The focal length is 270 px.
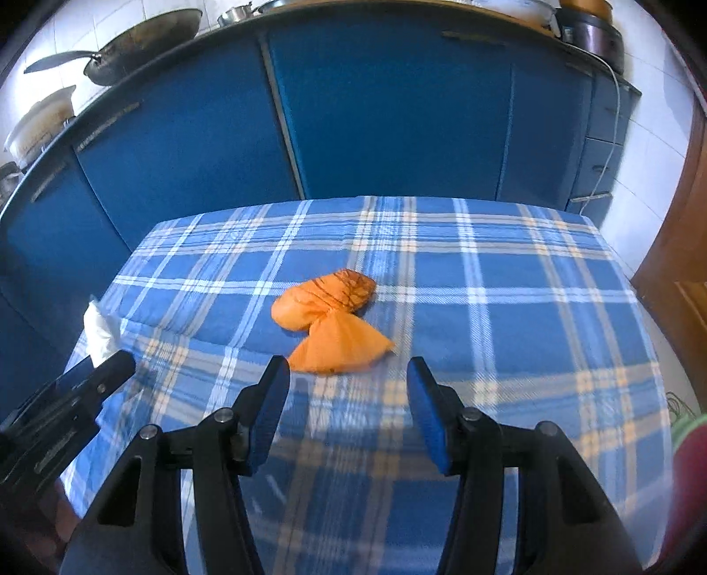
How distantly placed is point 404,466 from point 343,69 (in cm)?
47.7

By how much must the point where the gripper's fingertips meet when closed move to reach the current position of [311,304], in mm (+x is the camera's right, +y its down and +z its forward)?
(-23, -30, 22)

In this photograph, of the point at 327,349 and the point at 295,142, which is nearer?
the point at 327,349

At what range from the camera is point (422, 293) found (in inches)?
6.78

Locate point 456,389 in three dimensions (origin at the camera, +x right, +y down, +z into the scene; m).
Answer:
(0.055, 0.050, 0.127)

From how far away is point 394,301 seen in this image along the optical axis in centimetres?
17.1

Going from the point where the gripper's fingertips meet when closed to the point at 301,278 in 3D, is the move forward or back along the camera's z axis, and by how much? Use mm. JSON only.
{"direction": "forward", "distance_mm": 68}

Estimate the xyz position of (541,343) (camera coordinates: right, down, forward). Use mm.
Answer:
(115, 31, 133)

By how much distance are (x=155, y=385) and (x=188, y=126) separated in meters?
0.384

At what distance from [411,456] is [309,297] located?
0.101 meters

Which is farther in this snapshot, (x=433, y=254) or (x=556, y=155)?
(x=556, y=155)

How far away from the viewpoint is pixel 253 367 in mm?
154

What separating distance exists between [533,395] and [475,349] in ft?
0.145

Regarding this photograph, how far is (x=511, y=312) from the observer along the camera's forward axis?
0.150 meters

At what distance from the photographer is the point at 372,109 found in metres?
0.379

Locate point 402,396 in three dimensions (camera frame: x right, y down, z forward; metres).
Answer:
(0.027, 0.054, 0.131)

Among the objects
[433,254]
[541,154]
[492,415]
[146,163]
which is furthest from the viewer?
[541,154]

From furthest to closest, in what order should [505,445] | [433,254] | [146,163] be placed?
1. [146,163]
2. [433,254]
3. [505,445]

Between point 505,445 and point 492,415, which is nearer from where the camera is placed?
point 505,445

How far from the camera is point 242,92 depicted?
0.997ft

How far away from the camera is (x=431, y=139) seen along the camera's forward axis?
1.454 feet

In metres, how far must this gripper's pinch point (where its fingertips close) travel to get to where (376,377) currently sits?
0.019

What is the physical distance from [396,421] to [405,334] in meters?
0.052

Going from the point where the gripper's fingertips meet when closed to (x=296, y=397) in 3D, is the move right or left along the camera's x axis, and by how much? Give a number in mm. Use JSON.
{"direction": "left", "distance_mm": 31}

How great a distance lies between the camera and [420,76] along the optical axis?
1.130 ft

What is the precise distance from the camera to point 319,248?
0.711ft

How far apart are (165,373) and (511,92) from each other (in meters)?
0.708
